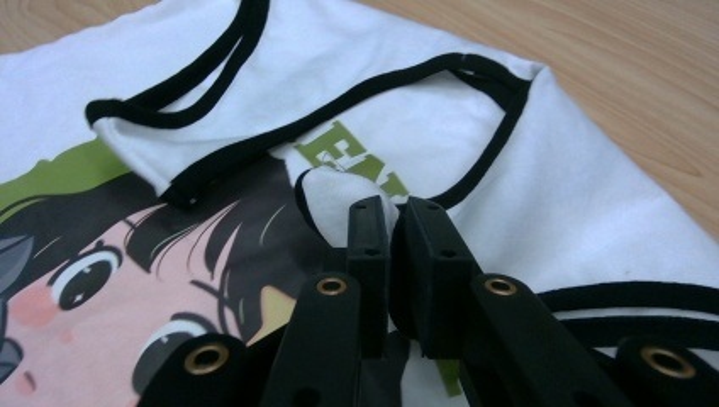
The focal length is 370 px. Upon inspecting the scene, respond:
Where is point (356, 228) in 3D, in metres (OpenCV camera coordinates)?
(0.000, 0.006, 0.085)

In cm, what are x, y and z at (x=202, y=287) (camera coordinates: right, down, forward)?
(-5.2, 2.8, 12.3)

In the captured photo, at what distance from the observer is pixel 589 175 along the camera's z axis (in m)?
0.123

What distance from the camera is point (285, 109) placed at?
0.169 metres

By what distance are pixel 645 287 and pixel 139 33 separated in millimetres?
253

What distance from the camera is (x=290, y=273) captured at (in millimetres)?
126

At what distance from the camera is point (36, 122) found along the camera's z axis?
16.4 cm

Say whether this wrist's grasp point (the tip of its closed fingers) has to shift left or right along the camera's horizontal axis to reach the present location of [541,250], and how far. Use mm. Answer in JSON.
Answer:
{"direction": "right", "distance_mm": 44}

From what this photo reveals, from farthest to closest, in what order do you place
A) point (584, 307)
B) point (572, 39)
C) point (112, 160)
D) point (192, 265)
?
1. point (572, 39)
2. point (112, 160)
3. point (192, 265)
4. point (584, 307)

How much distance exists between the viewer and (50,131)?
162 mm

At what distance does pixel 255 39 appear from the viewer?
7.69 inches

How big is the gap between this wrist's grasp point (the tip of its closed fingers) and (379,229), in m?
0.029

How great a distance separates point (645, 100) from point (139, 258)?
0.776 feet

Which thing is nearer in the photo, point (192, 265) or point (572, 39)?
point (192, 265)

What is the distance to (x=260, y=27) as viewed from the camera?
0.200m

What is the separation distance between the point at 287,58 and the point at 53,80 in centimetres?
11.5

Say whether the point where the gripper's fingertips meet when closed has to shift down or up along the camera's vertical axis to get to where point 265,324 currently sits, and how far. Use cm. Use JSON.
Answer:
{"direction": "down", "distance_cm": 3.2}

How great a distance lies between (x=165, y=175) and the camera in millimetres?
128

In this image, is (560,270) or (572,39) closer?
(560,270)

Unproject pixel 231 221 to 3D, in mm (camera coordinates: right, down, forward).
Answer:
(-47, 7, 137)

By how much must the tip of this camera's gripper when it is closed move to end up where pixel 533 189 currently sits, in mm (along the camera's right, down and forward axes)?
(46, -11, 4)

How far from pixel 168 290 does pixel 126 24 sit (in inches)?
6.74

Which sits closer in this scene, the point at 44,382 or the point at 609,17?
the point at 44,382

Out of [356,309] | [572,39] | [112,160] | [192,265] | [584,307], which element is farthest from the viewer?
[572,39]

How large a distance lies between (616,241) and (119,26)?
259 millimetres

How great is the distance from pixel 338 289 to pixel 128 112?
0.359ft

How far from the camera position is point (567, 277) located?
0.335 feet
